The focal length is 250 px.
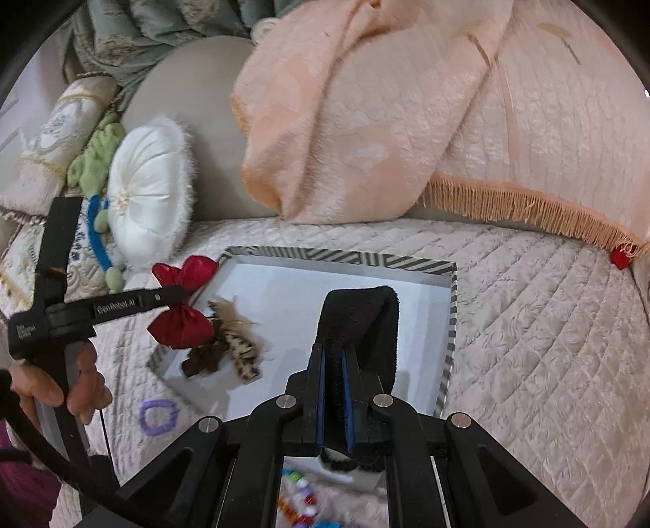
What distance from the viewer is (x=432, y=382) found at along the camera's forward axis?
0.198 meters

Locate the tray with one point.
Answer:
(451, 325)

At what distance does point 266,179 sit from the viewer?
38.8 cm

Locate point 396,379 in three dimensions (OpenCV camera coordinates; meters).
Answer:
(0.063, 0.083, 0.210)

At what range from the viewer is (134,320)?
1.285 feet

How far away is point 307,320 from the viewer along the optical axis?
0.924 ft

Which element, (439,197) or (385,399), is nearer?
(385,399)

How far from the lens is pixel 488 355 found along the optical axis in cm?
19.8

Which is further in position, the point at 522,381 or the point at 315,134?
the point at 315,134

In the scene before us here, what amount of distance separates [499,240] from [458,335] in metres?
0.168

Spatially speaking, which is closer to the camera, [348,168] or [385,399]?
[385,399]

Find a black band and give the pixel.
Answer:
[362, 325]

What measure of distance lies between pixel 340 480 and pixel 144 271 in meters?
0.625

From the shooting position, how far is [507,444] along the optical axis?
0.452ft

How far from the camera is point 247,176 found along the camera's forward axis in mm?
373

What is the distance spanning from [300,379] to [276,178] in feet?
1.223

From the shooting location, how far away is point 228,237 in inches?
19.23

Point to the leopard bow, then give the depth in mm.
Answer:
(241, 353), 246 mm

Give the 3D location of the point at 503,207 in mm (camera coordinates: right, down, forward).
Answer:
(237, -109, 262)

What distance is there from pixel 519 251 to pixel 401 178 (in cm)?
18.8
